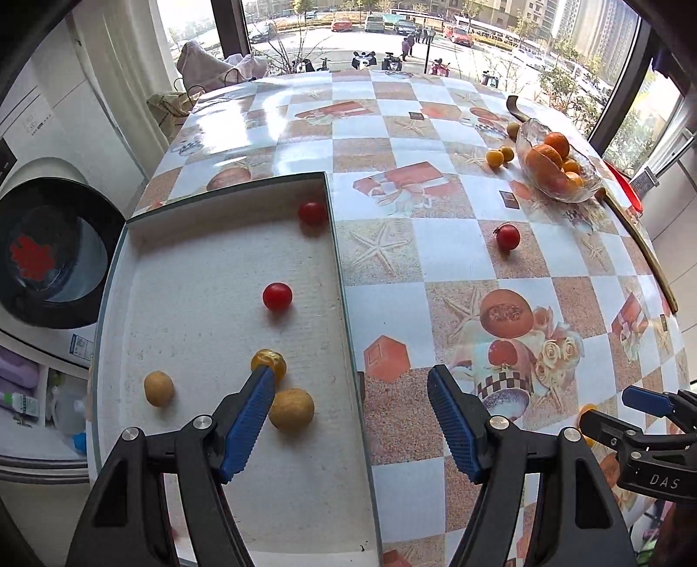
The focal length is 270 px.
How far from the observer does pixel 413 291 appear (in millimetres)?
197

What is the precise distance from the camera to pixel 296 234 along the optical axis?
21.6cm

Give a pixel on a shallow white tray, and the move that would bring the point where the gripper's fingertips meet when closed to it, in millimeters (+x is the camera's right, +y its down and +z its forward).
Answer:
[290,494], offset (-39, 92, 6)

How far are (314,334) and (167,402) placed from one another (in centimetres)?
12.8

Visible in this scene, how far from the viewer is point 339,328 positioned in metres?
0.184

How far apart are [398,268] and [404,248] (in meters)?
0.020

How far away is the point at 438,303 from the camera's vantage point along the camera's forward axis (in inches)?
7.58

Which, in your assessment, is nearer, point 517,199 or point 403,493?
point 403,493

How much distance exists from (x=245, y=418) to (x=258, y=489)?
107 millimetres

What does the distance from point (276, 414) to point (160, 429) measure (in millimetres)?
109

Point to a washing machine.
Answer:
[39,253]

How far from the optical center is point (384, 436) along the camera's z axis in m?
0.157

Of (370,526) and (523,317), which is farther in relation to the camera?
(523,317)

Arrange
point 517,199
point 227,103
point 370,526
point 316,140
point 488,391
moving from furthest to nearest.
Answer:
point 227,103 → point 316,140 → point 517,199 → point 488,391 → point 370,526

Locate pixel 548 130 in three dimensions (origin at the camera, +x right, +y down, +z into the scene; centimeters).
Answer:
(27.1, -23.1, 24.0)

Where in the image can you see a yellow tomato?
(272, 362)

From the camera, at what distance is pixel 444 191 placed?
0.239 m

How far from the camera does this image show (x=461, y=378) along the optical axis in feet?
0.559

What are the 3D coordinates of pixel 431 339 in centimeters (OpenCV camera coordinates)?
(5.7, 2.9, 18.2)

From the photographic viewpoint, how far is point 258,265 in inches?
8.01
